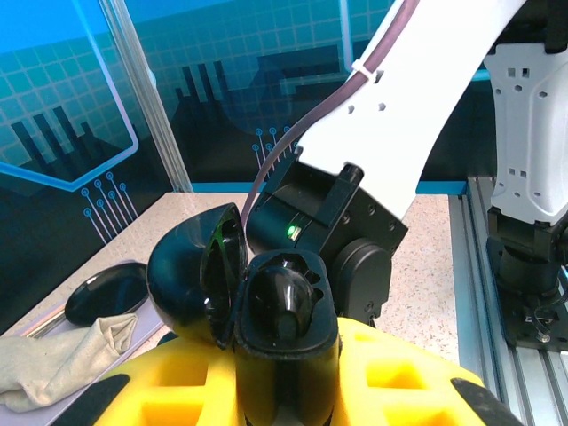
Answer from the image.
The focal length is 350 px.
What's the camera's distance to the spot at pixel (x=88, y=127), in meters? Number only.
0.730

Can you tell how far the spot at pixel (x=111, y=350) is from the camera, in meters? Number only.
0.473

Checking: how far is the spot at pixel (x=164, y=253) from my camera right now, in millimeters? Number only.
65

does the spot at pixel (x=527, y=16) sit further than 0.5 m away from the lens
no

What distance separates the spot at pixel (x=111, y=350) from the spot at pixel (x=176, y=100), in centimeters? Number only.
60.4

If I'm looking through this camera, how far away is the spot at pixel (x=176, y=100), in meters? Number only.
0.855

